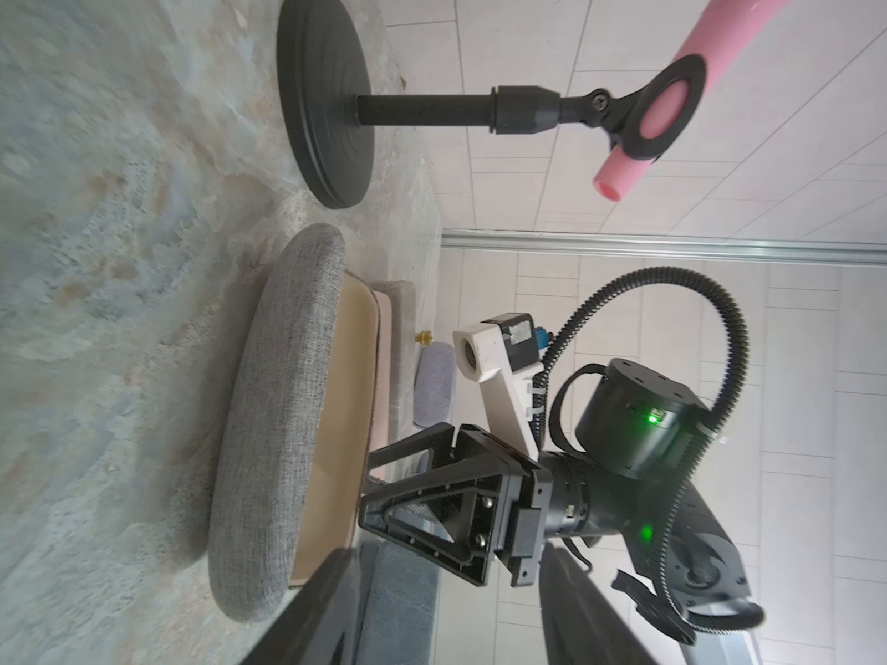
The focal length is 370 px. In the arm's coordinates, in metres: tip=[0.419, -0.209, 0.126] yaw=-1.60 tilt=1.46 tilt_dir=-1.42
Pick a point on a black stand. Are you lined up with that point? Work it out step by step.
Black stand: at (331, 109)
Spot straight below the gripper: (64, 523)
Error right in the image ≈ 0.160 m
Error up in the image ≈ 0.141 m
Image right, in the arm's axes = (cos(yaw), sin(yaw)) = (cos(-1.60), sin(-1.60)) = (-0.029, -1.000)
Image up, in the arm's axes = (-sin(yaw), cos(yaw)) = (1.000, -0.029)
Move = error right × image right + error up × image up = 0.160 × (-0.029, -1.000) + 0.141 × (1.000, -0.029) = (0.136, -0.164) m
Goal = tip + move = (0.419, -0.209) + (0.136, -0.164) = (0.555, -0.373) m
Distance to move = √(0.136² + (-0.164)²) = 0.213 m
Lined up (within 0.02 m)? 0.213 ≥ 0.02, so no
